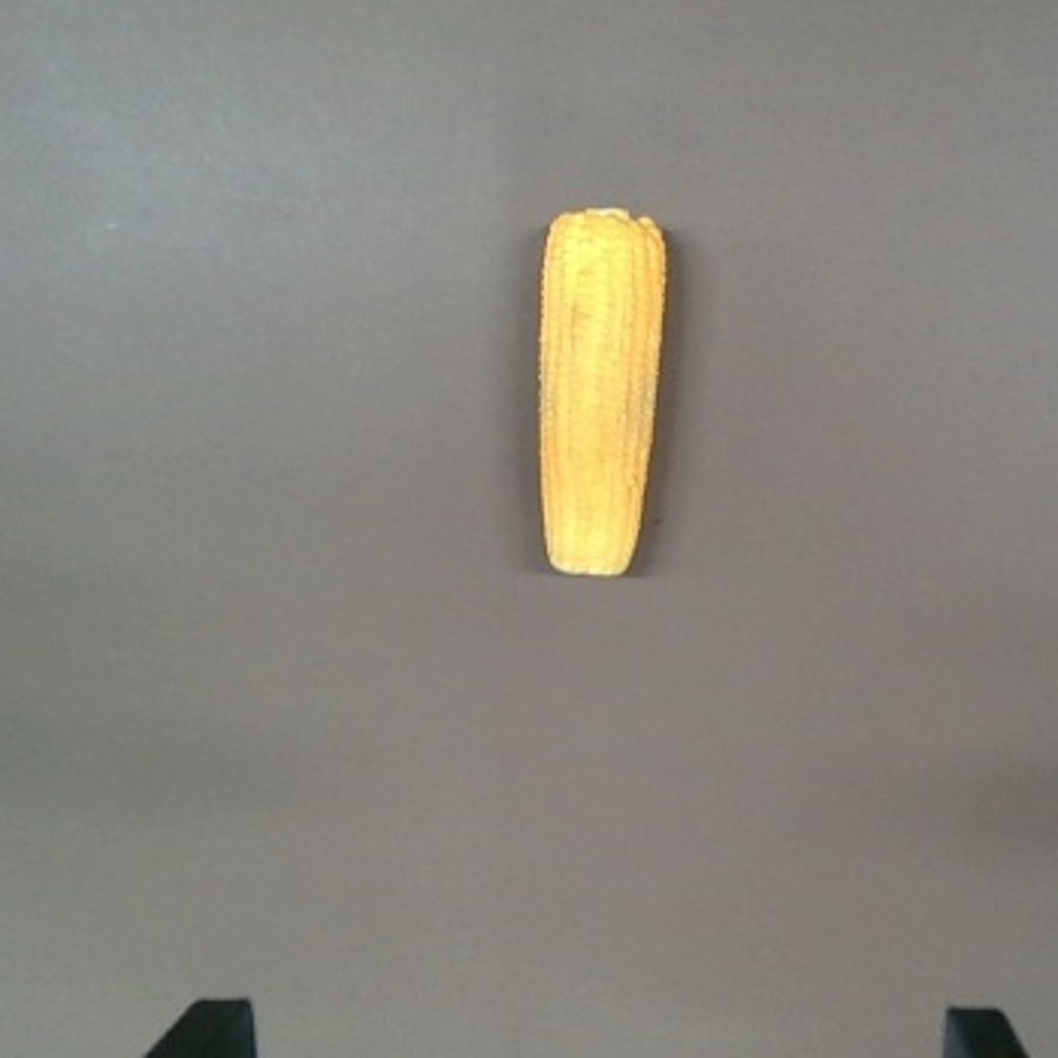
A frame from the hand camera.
**Question:** What's the corn's width (centimeters)?
**Answer:** about 4.7 centimeters

**Question:** Along its longest axis, how long is the corn (centimeters)?
**Answer:** about 15.2 centimeters

**Question:** How far into the scene is the corn, counting from the camera (centimeters)?
**Answer:** about 47.8 centimeters

